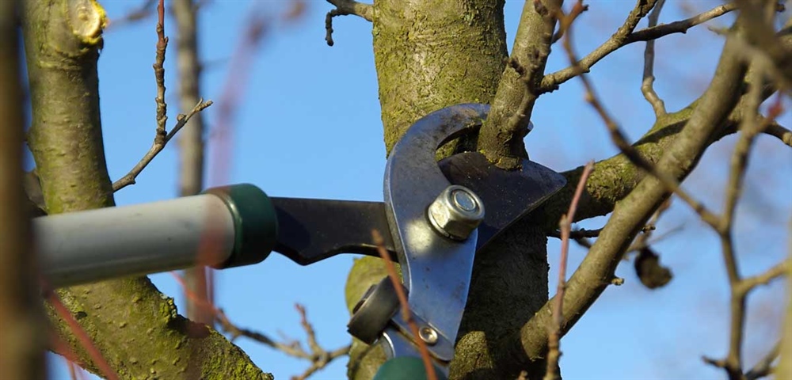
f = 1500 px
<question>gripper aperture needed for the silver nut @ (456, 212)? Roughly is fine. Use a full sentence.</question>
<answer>To grasp the silver nut @ (456, 212), the gripper must open about 2 centimeters.</answer>
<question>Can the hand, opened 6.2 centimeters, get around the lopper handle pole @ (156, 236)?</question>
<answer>yep</answer>
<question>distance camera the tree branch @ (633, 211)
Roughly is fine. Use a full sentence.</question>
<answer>In this image, the depth of the tree branch @ (633, 211) is roughly 58 centimeters.</answer>
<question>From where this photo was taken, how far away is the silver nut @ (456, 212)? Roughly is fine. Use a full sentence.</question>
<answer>The camera sees the silver nut @ (456, 212) at a depth of 65 centimeters.</answer>
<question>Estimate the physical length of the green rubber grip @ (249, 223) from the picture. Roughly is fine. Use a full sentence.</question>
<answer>At full length, the green rubber grip @ (249, 223) measures close to 3 centimeters.</answer>
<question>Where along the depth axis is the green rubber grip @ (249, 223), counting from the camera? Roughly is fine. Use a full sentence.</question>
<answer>From the lens, the green rubber grip @ (249, 223) is about 60 centimeters away.</answer>
